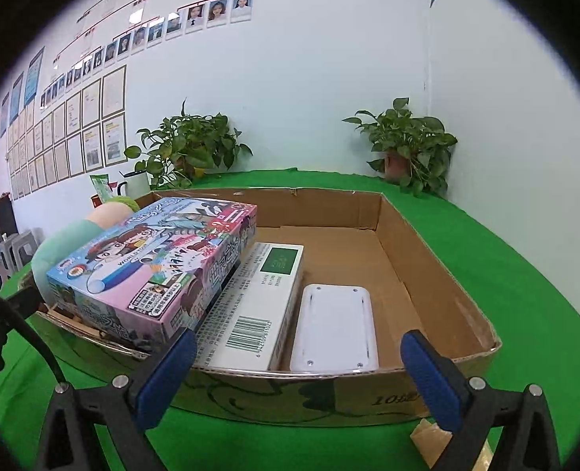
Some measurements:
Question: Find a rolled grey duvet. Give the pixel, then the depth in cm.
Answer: no rolled grey duvet in view

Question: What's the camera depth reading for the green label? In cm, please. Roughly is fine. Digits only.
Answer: 24

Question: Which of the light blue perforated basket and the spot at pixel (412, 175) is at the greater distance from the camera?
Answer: not visible

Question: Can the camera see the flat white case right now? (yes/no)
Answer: yes

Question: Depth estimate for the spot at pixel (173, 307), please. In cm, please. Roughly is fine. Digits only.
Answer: 11

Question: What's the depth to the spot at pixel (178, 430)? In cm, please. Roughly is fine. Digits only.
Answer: 11

